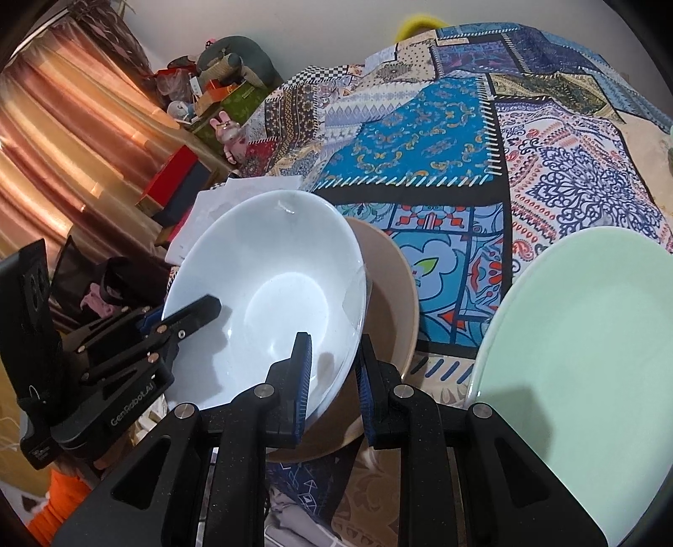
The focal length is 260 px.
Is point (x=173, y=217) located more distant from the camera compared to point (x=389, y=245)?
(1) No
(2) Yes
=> (2) Yes
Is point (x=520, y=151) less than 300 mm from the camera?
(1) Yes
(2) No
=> (1) Yes
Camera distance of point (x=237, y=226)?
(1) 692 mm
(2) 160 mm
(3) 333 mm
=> (2) 160 mm
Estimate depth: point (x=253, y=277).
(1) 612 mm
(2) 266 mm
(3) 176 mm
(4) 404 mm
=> (3) 176 mm
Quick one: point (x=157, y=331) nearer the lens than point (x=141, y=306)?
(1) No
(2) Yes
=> (2) Yes
